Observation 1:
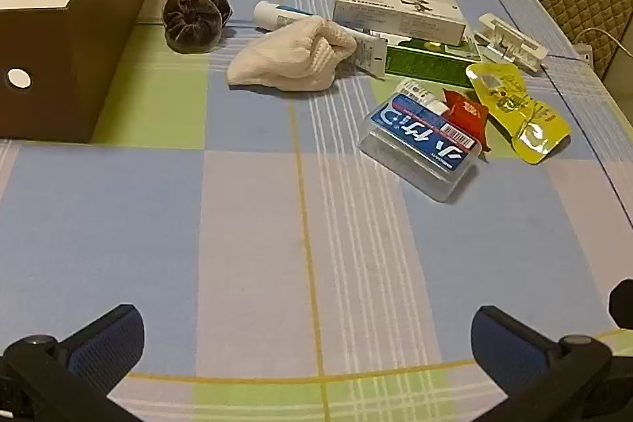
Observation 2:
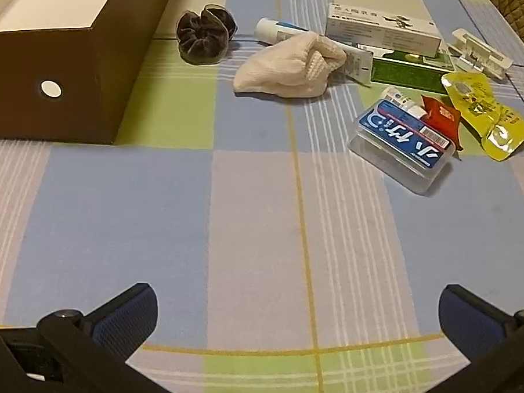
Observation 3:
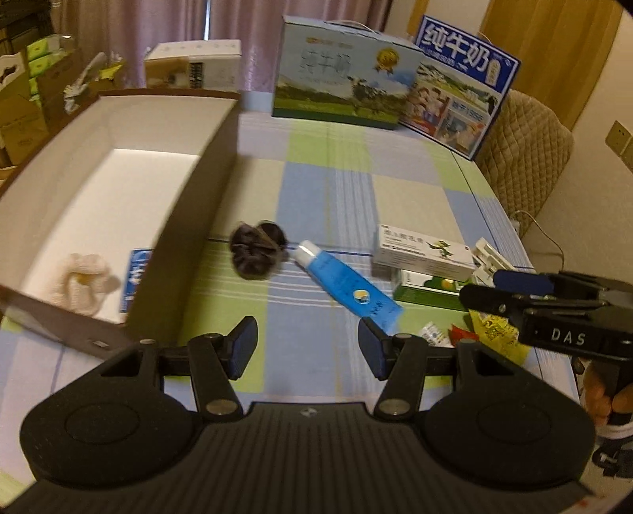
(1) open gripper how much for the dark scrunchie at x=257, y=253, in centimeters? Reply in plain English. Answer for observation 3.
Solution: It measures about 6cm.
